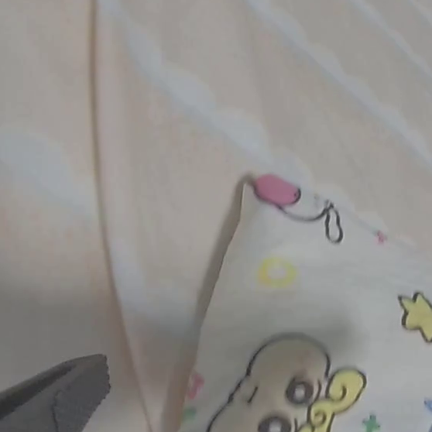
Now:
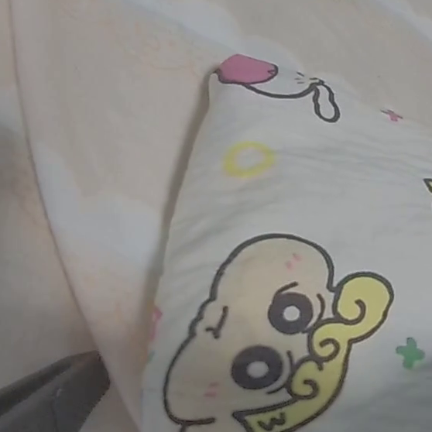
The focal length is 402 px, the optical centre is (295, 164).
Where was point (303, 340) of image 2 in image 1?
[304, 411]
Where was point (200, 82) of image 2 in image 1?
[235, 187]
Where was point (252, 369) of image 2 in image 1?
[271, 429]
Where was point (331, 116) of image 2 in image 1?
[337, 238]
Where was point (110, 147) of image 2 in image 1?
[167, 243]
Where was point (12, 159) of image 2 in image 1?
[89, 244]
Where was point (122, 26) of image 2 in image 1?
[180, 133]
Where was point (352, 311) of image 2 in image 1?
[337, 393]
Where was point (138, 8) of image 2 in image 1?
[193, 116]
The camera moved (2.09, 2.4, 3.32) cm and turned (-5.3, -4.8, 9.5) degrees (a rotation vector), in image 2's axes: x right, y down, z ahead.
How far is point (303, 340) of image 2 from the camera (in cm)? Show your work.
In image 1: (304, 411)
Lens distortion: too large to triangulate
Depth by eye ≈ 7.6 cm
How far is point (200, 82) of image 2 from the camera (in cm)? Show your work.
In image 1: (235, 187)
Lens distortion: small
Without the rotation = (235, 187) rotated by (5.3, 4.8, -9.5) degrees = (271, 157)
Disparity in y = 157 - 82 = 75 px
Pixels from centre = 157 - 164 = -7 px
Depth = (focal length * move down - pixels from centre * move ahead) / disparity = (402 * 2.4 - (-7) * 3.32) / 75 = (964.8 - (-23.24)) / 75 = 988.04 / 75 = 13.2 cm
